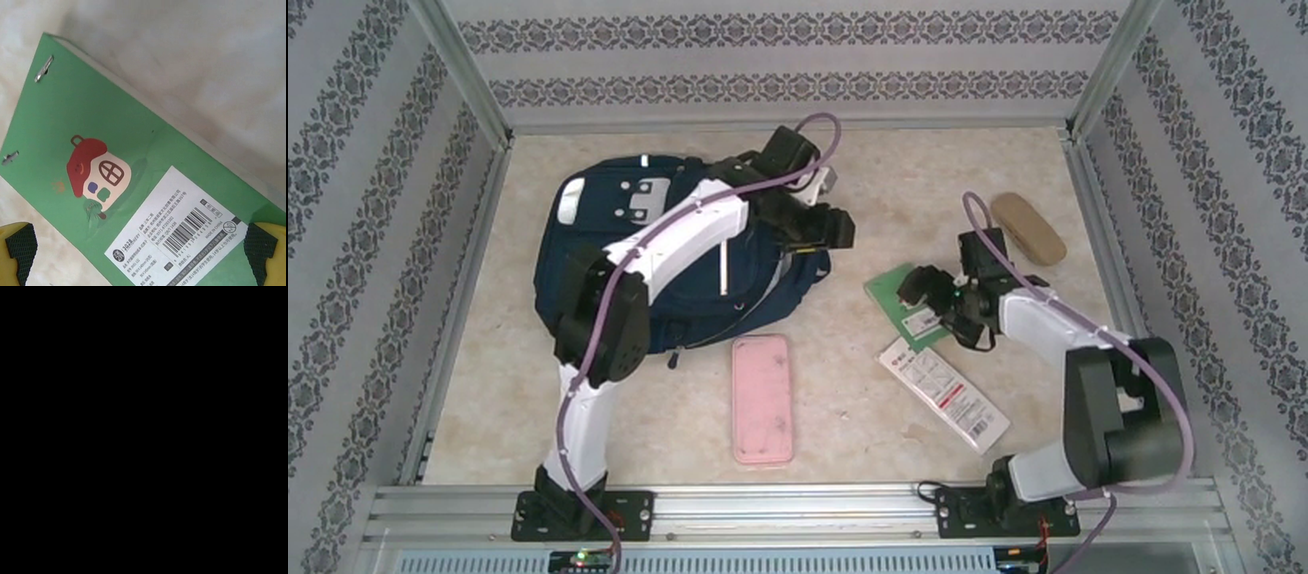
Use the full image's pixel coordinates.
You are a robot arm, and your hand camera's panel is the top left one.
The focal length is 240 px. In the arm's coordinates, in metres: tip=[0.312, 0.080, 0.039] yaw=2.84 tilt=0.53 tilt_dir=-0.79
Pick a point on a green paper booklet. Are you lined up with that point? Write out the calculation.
Green paper booklet: pixel (129, 149)
Going straight down, the gripper lands at: (157, 217)
Offset right in the picture ≈ -0.013 m
Offset up in the picture ≈ 0.029 m
Picture right, in the arm's axes = (cos(yaw), sin(yaw)) = (cos(2.84), sin(2.84)) = (-0.955, 0.297)
Picture up, in the arm's axes = (-sin(yaw), cos(yaw)) = (-0.297, -0.955)
Move = offset right * picture right + offset up * picture up = -0.013 * (-0.955, 0.297) + 0.029 * (-0.297, -0.955) = (0.004, -0.032) m
New position = tip + move = (0.312, 0.080) + (0.004, -0.032) = (0.316, 0.048) m
Length of the move = sqrt(0.004^2 + (-0.032)^2) = 0.032 m
Lined up (within 0.02 m)? 0.032 >= 0.02, so no
